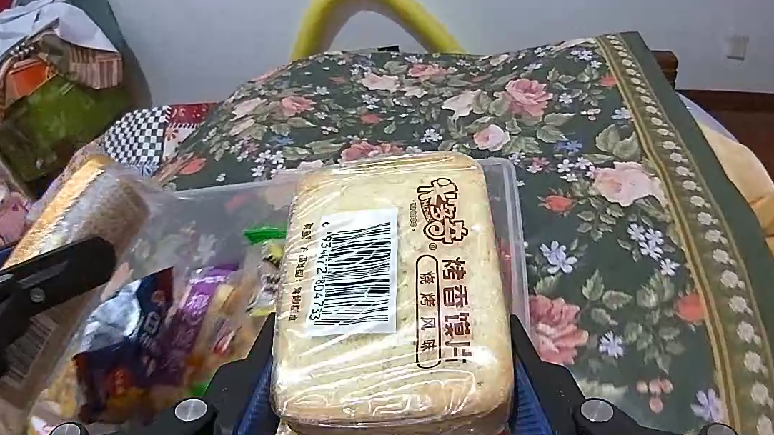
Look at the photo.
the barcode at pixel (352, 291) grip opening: 2 cm
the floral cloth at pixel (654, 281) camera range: 22 cm
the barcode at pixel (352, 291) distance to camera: 10 cm
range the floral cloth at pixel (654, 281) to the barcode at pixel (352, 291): 20 cm
